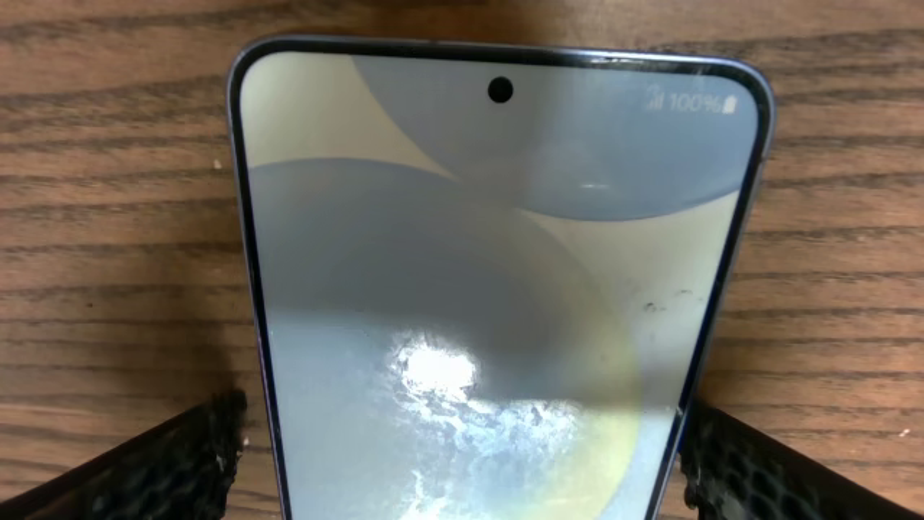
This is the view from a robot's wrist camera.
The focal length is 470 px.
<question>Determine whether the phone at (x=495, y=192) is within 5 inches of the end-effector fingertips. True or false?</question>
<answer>True</answer>
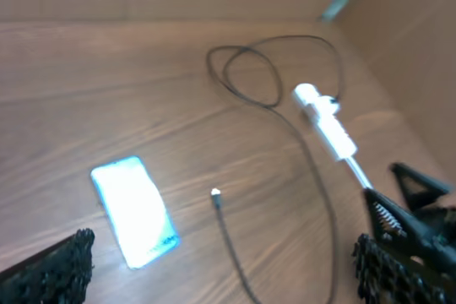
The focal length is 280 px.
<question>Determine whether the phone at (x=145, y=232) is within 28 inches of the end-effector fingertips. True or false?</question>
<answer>True</answer>
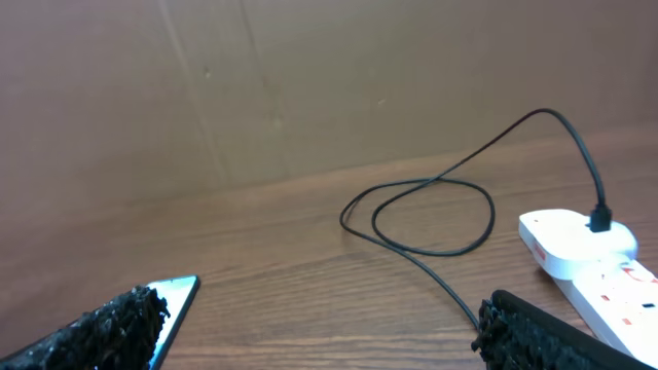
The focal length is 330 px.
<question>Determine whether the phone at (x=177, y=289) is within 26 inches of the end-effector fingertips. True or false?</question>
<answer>True</answer>
